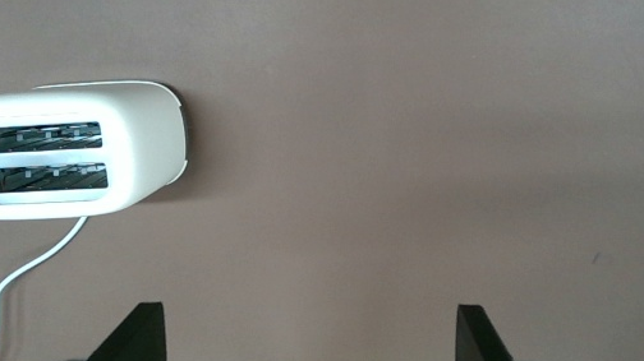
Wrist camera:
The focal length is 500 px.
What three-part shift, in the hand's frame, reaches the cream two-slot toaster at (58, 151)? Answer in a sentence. To bring the fingertips to the cream two-slot toaster at (58, 151), the gripper must move 28.3 cm left, 2.8 cm up and 34.8 cm forward.
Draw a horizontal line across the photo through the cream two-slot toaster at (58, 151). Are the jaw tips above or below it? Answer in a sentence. The jaw tips appear below the cream two-slot toaster at (58, 151) in the photo.
